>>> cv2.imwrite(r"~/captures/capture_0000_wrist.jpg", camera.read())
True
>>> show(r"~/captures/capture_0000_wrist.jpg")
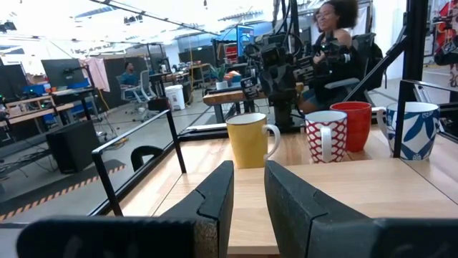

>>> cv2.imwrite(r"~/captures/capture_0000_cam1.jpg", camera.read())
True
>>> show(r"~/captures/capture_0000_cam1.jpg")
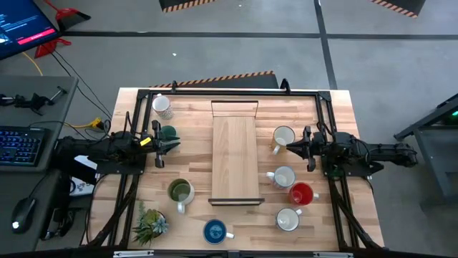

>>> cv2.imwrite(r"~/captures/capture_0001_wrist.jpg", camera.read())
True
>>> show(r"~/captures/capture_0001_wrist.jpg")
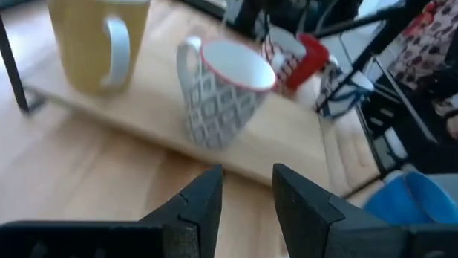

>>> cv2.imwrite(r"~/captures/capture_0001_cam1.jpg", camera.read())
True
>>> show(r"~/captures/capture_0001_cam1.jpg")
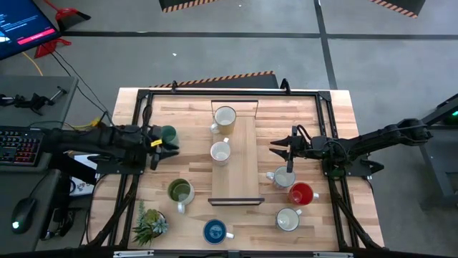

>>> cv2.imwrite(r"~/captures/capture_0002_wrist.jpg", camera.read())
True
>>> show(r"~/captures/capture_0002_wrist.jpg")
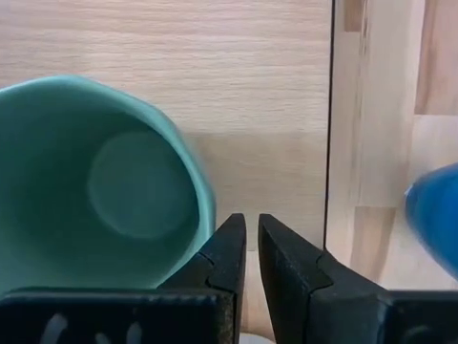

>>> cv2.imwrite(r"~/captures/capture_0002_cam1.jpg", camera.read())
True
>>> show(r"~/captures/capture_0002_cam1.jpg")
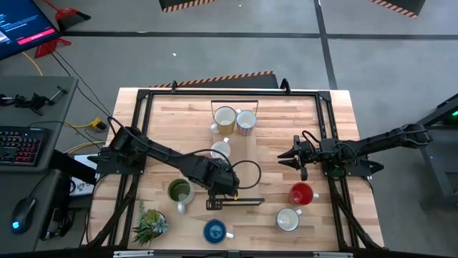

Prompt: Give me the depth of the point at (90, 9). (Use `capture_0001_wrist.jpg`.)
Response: The camera is separated from the point at (90, 9) by 206 millimeters.

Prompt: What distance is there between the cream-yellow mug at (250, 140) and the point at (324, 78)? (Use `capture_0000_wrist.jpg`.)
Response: The vector from the cream-yellow mug at (250, 140) to the point at (324, 78) has a length of 1492 millimeters.

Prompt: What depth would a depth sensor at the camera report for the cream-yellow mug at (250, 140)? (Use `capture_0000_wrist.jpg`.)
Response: The cream-yellow mug at (250, 140) has a depth from the camera of 494 millimeters.

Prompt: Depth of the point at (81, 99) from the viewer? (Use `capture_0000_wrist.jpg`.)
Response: The distance from the camera to the point at (81, 99) comes out to 3953 millimeters.

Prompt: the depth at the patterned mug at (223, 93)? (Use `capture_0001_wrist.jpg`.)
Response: The estimated depth of the patterned mug at (223, 93) from the camera is 224 millimeters.

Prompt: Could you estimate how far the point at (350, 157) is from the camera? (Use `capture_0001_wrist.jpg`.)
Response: From where the picture was taken, the point at (350, 157) is about 487 millimeters away.

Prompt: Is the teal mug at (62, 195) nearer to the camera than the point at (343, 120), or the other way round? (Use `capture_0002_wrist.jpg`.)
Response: For the point at (343, 120) versus the teal mug at (62, 195), closer to the camera is the teal mug at (62, 195).

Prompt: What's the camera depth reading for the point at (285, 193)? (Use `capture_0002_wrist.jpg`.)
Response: The camera sees the point at (285, 193) at a depth of 184 millimeters.

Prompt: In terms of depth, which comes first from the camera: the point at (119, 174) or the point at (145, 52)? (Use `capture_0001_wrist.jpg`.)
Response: Comparing how far the point at (119, 174) and the point at (145, 52) are from the camera, the nearer is the point at (119, 174).

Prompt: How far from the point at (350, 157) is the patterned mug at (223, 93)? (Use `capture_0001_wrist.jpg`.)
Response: The distance separating the patterned mug at (223, 93) and the point at (350, 157) is roughly 376 millimeters.

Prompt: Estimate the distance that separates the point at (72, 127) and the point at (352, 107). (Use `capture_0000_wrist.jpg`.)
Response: Between the point at (72, 127) and the point at (352, 107), the distance is 3802 millimeters.

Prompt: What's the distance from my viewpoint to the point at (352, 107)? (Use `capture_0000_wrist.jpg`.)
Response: The point at (352, 107) is at a depth of 577 millimeters.

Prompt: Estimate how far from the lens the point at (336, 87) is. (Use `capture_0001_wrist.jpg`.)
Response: The point at (336, 87) has a depth from the camera of 493 millimeters.

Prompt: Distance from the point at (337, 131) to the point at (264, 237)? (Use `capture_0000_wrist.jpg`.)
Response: In the real scene, the point at (264, 237) and the point at (337, 131) are separated by 290 millimeters, point to point.

